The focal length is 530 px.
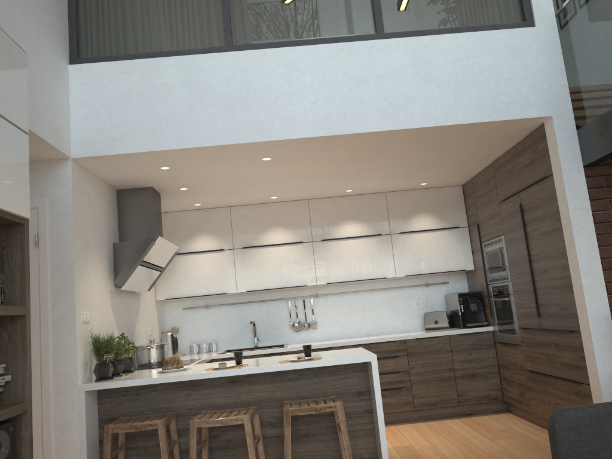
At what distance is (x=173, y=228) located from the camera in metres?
5.75

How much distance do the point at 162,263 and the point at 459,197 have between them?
3250mm

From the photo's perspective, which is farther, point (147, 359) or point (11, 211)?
point (147, 359)

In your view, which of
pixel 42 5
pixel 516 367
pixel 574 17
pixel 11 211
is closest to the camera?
pixel 11 211

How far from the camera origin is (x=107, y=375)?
3656 millimetres

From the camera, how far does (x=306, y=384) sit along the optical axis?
3.72 m

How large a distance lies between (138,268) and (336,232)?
7.30 ft

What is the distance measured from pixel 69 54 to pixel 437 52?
2694 millimetres

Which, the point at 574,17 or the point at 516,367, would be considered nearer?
the point at 574,17

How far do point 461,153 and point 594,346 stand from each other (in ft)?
6.14

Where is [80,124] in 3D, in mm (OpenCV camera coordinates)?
(-1600, -744, 3758)

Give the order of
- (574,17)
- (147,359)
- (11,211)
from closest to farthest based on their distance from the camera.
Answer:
(11,211)
(574,17)
(147,359)

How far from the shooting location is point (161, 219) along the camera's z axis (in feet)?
16.1

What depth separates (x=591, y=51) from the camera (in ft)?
11.9

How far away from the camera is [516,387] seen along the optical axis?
4.95 metres

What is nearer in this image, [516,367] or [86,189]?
[86,189]

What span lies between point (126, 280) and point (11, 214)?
217 centimetres

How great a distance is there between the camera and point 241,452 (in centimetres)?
364

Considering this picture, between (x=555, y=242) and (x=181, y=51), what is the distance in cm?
311

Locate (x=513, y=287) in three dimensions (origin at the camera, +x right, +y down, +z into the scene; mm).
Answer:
(1877, 523, 4804)

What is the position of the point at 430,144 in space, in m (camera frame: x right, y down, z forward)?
(1.00, -0.68, 4.25)

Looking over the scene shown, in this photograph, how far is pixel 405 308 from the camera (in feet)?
19.6

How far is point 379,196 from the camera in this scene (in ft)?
19.2
